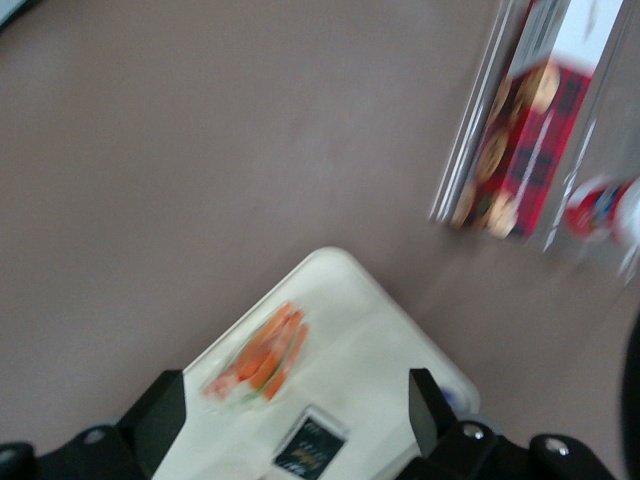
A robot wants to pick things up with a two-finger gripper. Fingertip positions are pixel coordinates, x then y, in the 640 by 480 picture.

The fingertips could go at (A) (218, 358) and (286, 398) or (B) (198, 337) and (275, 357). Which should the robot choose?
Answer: A

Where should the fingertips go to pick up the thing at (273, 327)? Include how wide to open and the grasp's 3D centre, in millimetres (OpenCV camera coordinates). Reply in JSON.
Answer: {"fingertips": [[217, 349], [302, 384]], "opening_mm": 89, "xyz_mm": [-63, 122, 372]}

